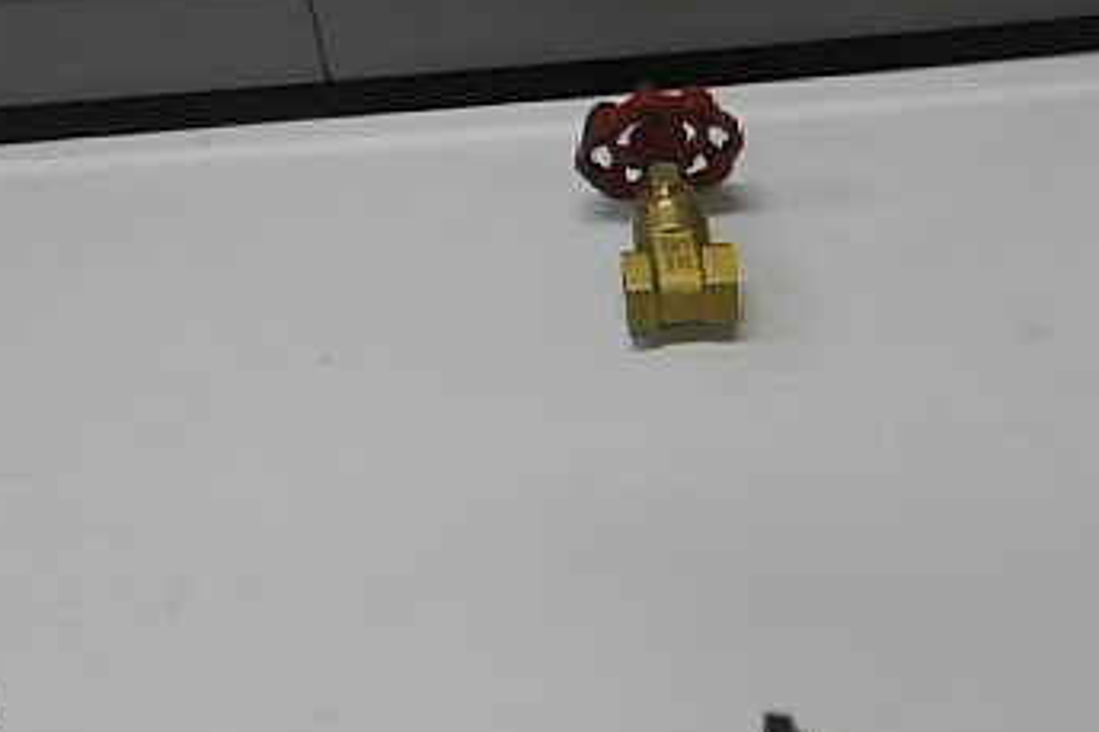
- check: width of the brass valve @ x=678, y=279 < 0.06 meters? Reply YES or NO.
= YES
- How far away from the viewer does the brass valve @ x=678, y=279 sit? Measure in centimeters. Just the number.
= 45.7
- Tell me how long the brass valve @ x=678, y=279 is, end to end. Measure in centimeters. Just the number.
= 5.4
